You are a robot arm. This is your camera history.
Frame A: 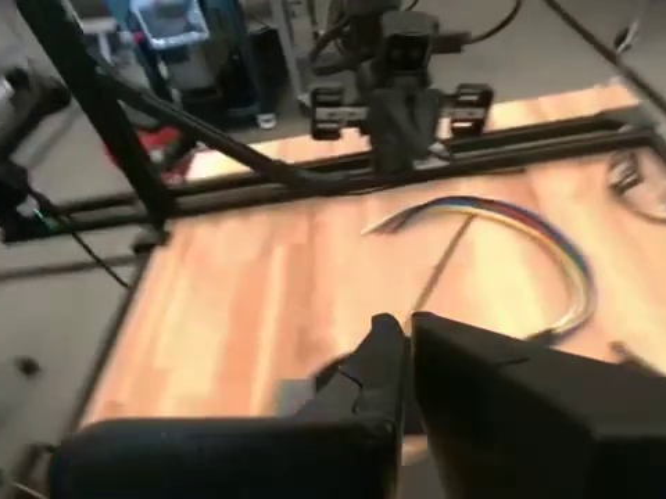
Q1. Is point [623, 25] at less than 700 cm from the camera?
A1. Yes

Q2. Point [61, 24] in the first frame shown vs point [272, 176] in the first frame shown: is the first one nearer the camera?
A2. Yes

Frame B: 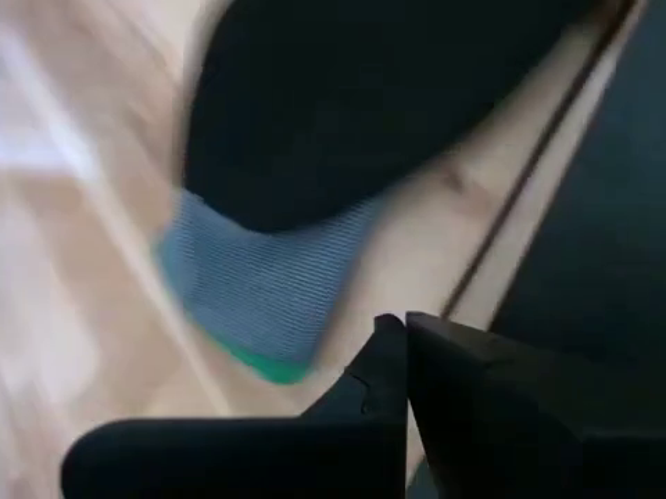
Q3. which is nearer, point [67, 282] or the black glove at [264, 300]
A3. black glove at [264, 300]

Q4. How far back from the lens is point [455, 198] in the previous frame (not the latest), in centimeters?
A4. 60.5

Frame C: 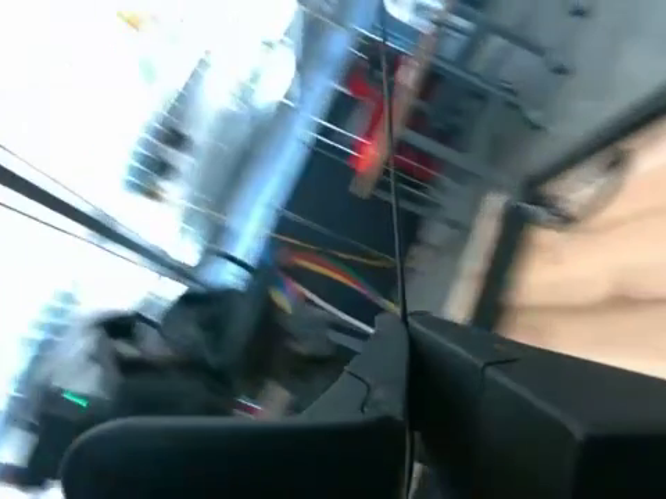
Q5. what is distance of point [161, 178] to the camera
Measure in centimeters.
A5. 422.9

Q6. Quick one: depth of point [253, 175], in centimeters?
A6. 453.7

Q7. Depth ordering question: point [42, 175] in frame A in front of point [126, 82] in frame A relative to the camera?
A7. No

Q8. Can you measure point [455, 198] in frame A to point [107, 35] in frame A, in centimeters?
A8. 252.7

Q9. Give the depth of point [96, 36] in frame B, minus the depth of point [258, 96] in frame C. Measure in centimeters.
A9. -425.1

